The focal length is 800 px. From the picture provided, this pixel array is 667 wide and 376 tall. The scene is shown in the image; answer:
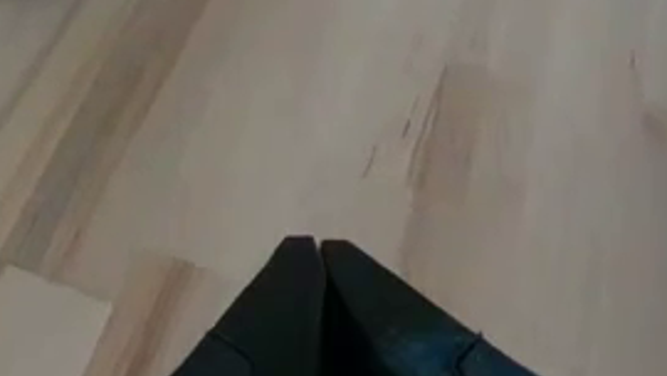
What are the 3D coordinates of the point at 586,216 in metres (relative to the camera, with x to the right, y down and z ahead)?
(0.106, 0.011, 0.350)

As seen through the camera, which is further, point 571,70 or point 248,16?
point 571,70

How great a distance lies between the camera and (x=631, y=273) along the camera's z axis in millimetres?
342

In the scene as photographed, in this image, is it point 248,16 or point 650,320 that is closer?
point 650,320

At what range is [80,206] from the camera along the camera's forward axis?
0.296 m

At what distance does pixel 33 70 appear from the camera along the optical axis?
317 mm

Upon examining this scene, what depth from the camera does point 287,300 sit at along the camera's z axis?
0.278ft

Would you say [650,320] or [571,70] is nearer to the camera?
[650,320]

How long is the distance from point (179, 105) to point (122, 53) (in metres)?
0.035

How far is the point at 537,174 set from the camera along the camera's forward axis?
0.354 metres

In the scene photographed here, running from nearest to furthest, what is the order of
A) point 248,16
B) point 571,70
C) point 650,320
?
1. point 650,320
2. point 248,16
3. point 571,70

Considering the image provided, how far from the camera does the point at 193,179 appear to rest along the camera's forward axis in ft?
1.025

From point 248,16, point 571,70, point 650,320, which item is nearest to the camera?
point 650,320

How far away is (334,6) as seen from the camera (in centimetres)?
37.1

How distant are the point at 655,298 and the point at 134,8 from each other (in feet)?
0.821

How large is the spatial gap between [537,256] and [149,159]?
0.529 feet

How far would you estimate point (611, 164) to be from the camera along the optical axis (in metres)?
0.366

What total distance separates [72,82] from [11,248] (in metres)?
0.076

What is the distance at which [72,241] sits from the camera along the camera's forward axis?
28.9cm

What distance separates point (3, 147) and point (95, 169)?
0.119 feet

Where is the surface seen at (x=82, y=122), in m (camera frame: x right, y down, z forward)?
(-0.101, -0.026, 0.312)

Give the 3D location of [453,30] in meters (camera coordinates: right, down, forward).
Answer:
(0.055, -0.074, 0.381)

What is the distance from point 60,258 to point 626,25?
11.62 inches
